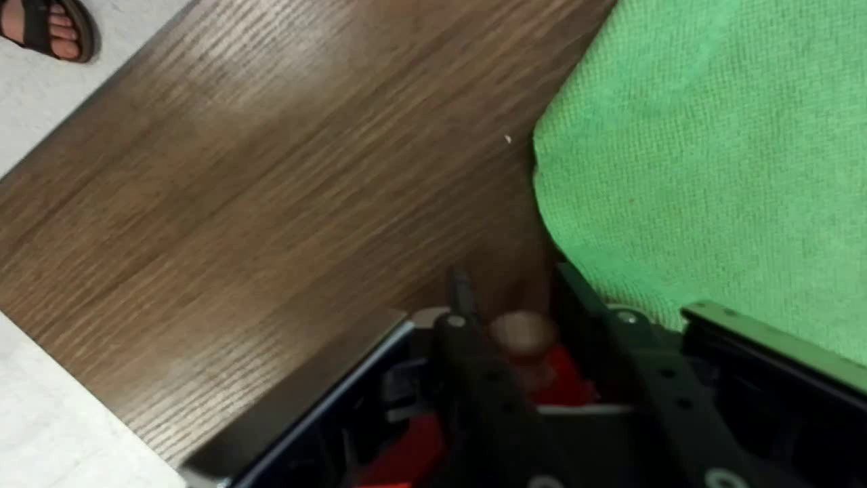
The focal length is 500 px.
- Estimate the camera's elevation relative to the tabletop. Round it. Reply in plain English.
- The lens's height over the tabletop is 20 centimeters.
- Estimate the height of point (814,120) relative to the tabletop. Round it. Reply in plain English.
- Point (814,120) is 2 centimeters above the tabletop.
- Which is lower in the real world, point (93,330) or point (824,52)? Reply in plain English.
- The one that's lower is point (93,330).
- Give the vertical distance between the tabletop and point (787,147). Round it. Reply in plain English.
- Measured up from the tabletop, point (787,147) is at 2 centimeters.
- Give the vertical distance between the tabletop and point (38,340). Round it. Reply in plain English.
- Point (38,340) is 0 centimeters above the tabletop.
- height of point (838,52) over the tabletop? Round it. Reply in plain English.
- Point (838,52) is 2 centimeters above the tabletop.
